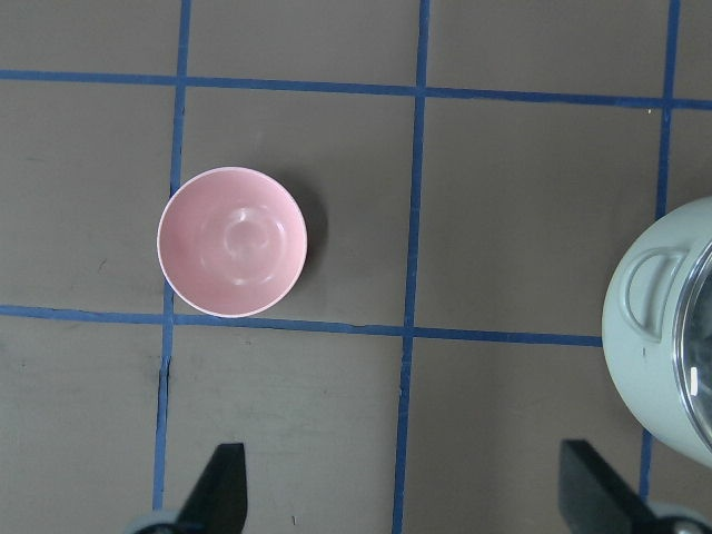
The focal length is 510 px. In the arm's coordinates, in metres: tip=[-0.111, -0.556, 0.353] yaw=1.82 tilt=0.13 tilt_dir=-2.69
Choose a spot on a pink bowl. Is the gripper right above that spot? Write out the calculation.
Pink bowl: pixel (230, 241)
Where the gripper would land: (381, 332)
Error right in the image ≈ -0.148 m
Error up in the image ≈ 0.091 m
Image right, in the arm's axes = (cos(yaw), sin(yaw)) = (cos(1.82), sin(1.82)) = (-0.247, 0.969)
Image up, in the arm's axes = (-sin(yaw), cos(yaw)) = (-0.969, -0.247)
Move = error right · image right + error up · image up = -0.148 · (-0.247, 0.969) + 0.091 · (-0.969, -0.247) = (-0.052, -0.166) m
New position = tip + move = (-0.111, -0.556) + (-0.052, -0.166) = (-0.163, -0.722) m
Length of the move = √((-0.052)² + (-0.166)²) = 0.174 m
Lined up (within 0.02 m)? 0.174 ≥ 0.02, so no
